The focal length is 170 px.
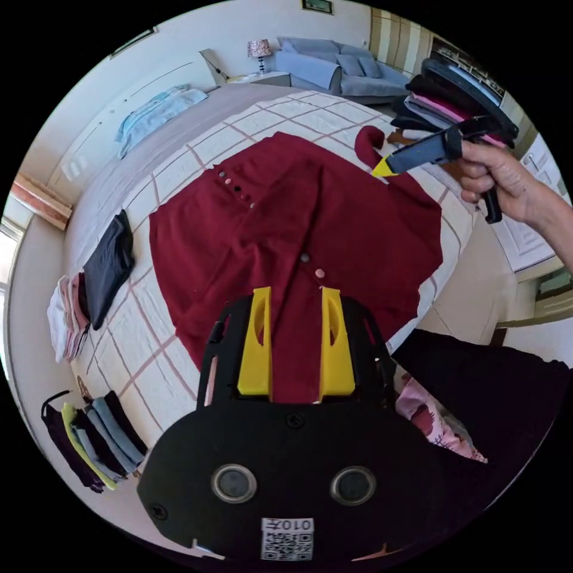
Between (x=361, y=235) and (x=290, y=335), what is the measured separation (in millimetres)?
209

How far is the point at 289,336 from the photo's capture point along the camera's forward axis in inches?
9.83

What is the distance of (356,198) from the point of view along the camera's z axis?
28.8 cm

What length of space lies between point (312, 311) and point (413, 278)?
191 millimetres

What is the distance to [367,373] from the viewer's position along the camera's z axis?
0.065 metres

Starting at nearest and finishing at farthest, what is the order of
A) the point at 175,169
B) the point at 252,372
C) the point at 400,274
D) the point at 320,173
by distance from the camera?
the point at 252,372, the point at 400,274, the point at 320,173, the point at 175,169

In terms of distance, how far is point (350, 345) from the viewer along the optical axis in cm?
7.8

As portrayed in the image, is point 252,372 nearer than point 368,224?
Yes

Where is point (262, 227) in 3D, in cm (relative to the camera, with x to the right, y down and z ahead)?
(-4.7, -11.5, 28.2)

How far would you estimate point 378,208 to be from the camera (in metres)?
0.280

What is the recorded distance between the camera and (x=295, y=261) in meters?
0.263

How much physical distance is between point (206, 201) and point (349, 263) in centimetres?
33.0

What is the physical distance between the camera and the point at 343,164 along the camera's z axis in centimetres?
31.1

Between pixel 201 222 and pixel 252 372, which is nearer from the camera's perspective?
pixel 252 372

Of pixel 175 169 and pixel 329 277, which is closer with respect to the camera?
pixel 329 277

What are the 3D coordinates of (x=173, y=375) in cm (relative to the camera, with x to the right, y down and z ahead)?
(-23.2, 16.6, 26.4)

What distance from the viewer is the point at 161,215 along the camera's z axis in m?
0.330

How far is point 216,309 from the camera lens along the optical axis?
267 millimetres

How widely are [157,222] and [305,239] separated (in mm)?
382

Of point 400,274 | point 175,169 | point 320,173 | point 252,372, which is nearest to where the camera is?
point 252,372

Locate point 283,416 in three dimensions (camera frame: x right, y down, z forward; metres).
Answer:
(-0.002, 0.042, 0.048)

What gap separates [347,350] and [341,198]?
312 millimetres
